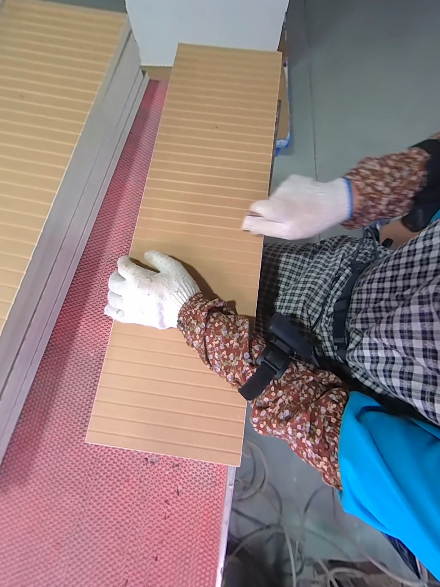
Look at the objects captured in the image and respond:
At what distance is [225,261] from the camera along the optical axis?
1.172 ft

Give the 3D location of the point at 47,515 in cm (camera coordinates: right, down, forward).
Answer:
(-24.0, 30.8, 29.4)

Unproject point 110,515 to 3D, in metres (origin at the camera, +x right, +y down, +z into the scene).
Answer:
(-0.152, 0.307, 0.293)

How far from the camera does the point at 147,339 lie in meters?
0.332

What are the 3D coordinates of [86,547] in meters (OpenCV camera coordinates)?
(-0.180, 0.340, 0.284)

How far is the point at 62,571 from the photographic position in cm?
28.0

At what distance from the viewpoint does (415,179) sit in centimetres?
26.4

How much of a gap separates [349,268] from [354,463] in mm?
336

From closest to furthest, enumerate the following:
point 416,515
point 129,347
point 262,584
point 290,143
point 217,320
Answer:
point 416,515
point 217,320
point 129,347
point 262,584
point 290,143

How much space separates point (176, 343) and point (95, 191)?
0.980 ft

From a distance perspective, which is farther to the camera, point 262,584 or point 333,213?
point 262,584

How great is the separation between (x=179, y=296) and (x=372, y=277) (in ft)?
0.918

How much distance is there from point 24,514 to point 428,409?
0.508 m

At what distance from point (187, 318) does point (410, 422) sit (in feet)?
0.831

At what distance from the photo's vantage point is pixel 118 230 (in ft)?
1.606

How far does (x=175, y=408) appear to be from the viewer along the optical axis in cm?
31.1

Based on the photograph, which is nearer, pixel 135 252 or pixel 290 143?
pixel 135 252

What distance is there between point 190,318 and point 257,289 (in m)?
0.126

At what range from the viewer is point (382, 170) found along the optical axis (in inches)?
10.68

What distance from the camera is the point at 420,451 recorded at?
16.9 cm

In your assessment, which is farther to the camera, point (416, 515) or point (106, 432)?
point (106, 432)

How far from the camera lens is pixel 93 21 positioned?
343 millimetres

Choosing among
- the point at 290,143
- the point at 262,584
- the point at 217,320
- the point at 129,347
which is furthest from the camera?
the point at 290,143
